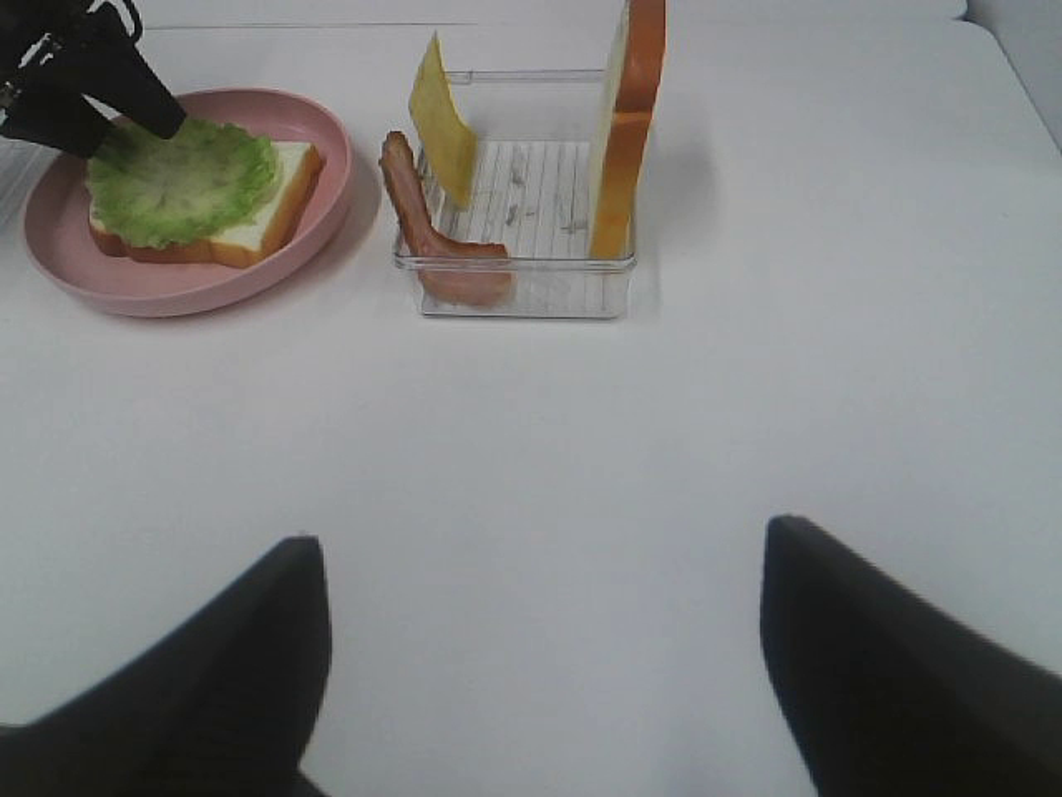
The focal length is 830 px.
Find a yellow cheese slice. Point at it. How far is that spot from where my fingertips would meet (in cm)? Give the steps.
Where the fingertips would meet: pixel (565, 647), depth ≈ 11.6 cm
Yellow cheese slice: pixel (448, 140), depth ≈ 53.2 cm
Forward = object depth - fingertip depth = 53.2 - 11.6 = 41.6 cm
Right of the fingertips ≈ -5.7 cm
Down from the fingertips ≈ -18.4 cm
Distance = √(forward² + right² + down²) = √(41.6² + (-5.7)² + (-18.4)²) = 45.8 cm
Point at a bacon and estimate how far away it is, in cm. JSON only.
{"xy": [482, 289], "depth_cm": 46.3}
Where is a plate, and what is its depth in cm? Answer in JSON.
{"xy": [123, 286], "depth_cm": 50.3}
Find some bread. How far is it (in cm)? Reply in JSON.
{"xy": [636, 57], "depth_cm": 41.0}
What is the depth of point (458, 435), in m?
0.43
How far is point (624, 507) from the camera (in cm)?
39.4
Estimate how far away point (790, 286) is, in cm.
48.3
